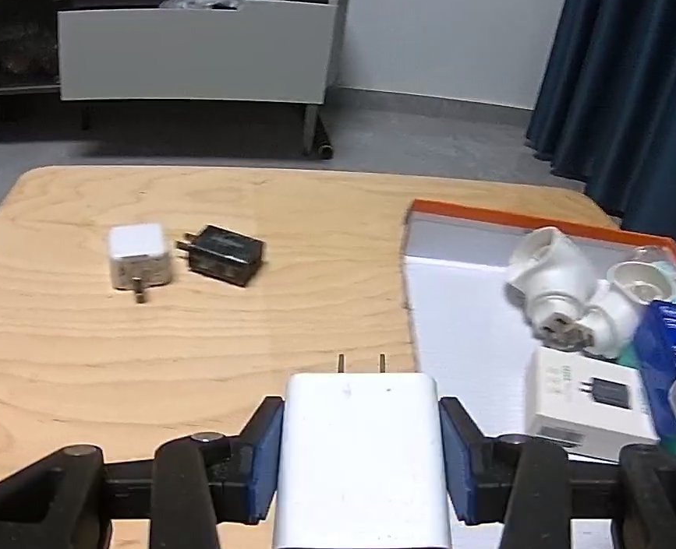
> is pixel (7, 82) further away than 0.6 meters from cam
yes
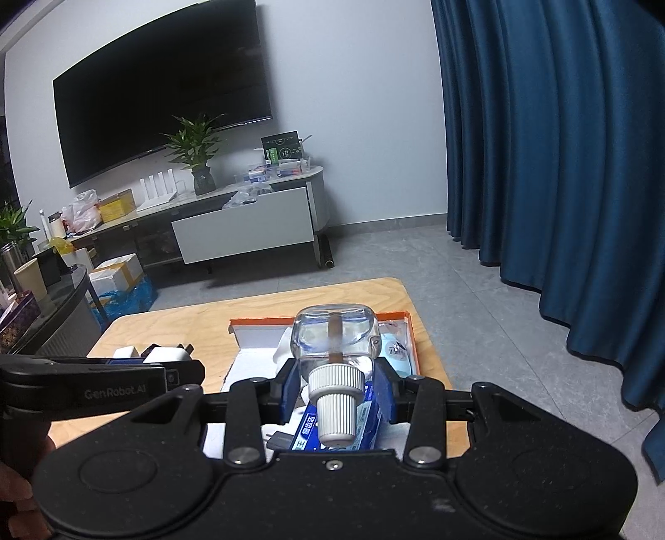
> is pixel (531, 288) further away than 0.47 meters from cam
yes
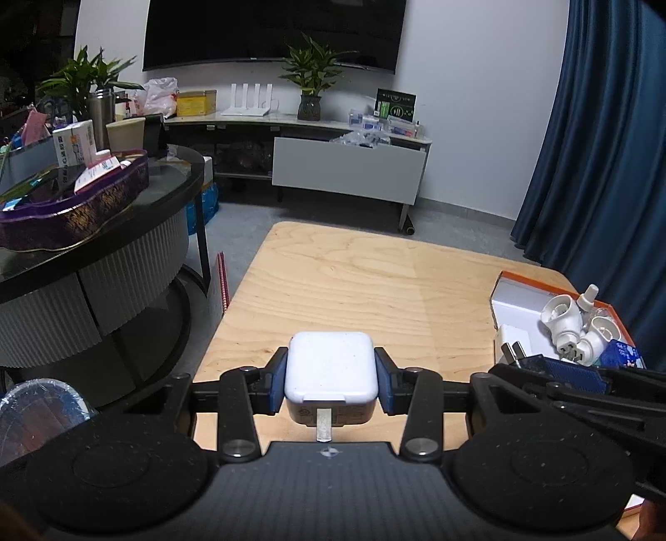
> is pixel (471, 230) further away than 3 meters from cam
no
